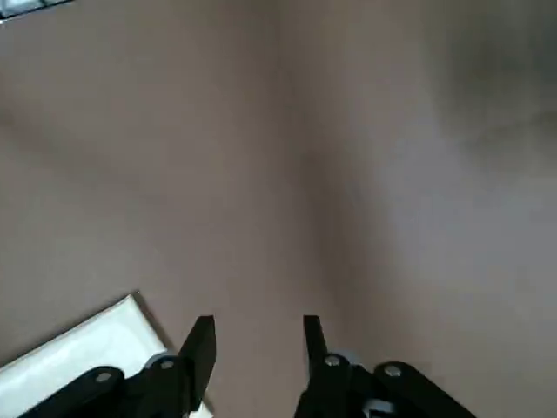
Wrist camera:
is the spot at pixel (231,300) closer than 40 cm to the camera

no

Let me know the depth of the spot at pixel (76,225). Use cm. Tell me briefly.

From the lens, the spot at pixel (76,225) is about 49.3 cm away.

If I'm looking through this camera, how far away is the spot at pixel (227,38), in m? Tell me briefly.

The spot at pixel (227,38) lies at roughly 0.470 m from the camera.

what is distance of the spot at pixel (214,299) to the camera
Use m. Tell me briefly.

The range from the camera to the spot at pixel (214,299) is 0.528 m.

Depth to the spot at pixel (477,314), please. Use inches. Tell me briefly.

Looking through the camera, the spot at pixel (477,314) is about 22.5 in away.

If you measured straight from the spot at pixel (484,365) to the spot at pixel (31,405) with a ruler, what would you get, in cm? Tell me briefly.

The spot at pixel (484,365) and the spot at pixel (31,405) are 75.2 cm apart.

